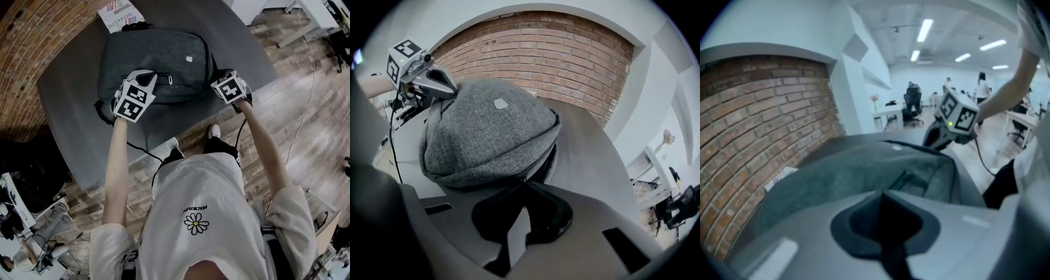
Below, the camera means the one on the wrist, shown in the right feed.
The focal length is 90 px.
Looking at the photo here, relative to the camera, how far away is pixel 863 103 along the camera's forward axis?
1.01 m

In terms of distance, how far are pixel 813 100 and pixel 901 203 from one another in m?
0.81

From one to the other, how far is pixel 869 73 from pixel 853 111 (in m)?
1.09

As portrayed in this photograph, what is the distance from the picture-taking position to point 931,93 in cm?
408.1

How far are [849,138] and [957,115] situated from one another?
0.61 meters

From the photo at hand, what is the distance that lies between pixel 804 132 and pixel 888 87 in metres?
3.94

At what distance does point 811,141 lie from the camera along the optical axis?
22.55 inches

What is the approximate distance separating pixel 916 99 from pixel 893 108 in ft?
3.28

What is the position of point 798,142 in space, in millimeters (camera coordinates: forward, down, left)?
(485, 11, 477)

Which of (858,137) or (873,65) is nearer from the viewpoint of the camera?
(858,137)

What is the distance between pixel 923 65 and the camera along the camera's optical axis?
361.2 cm

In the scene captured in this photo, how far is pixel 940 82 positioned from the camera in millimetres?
3671

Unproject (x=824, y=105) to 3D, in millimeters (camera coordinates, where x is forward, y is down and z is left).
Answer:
(716, -303, 429)

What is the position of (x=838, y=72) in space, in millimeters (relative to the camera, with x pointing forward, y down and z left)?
(713, -618, 339)

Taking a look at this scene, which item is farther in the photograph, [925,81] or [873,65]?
[925,81]

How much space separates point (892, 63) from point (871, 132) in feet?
16.54

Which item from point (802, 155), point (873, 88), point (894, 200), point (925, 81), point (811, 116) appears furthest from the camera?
point (925, 81)

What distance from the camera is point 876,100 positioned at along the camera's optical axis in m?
1.50

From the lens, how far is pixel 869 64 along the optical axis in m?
1.36

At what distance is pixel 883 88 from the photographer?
10.514 ft

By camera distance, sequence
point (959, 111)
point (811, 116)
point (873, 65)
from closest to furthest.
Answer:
1. point (959, 111)
2. point (811, 116)
3. point (873, 65)

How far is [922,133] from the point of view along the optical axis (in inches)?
19.18

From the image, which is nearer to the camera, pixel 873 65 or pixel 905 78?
pixel 873 65
